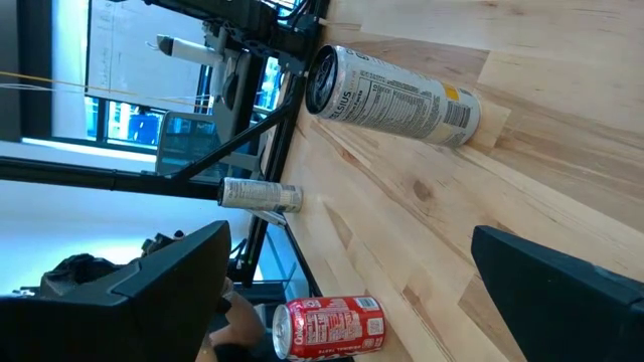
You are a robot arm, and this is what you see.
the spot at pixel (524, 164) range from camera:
26.2 cm
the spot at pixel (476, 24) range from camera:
32.1 cm
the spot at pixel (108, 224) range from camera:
300.2 cm
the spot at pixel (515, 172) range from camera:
26.8 cm
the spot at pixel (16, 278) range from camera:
256.6 cm
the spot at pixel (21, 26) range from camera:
239.2 cm
